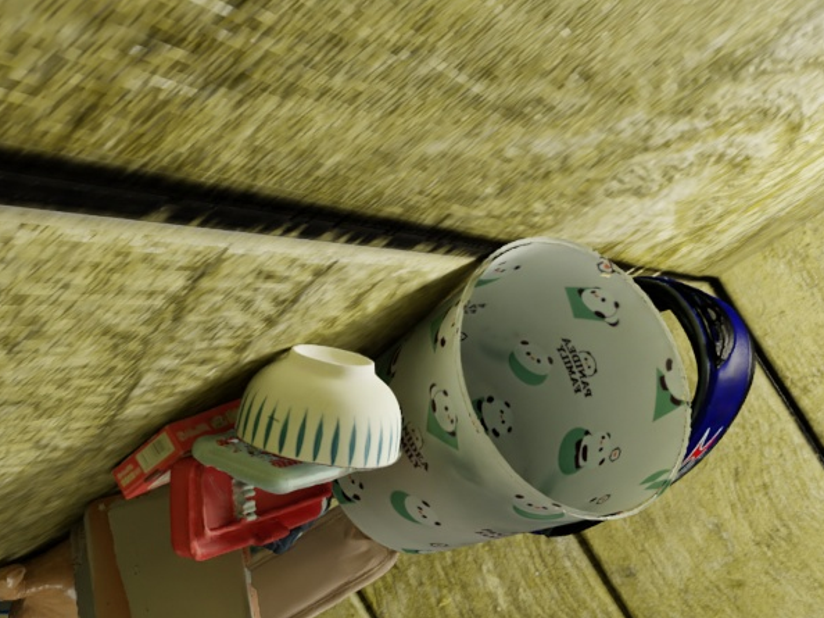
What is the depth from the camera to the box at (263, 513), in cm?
94.1
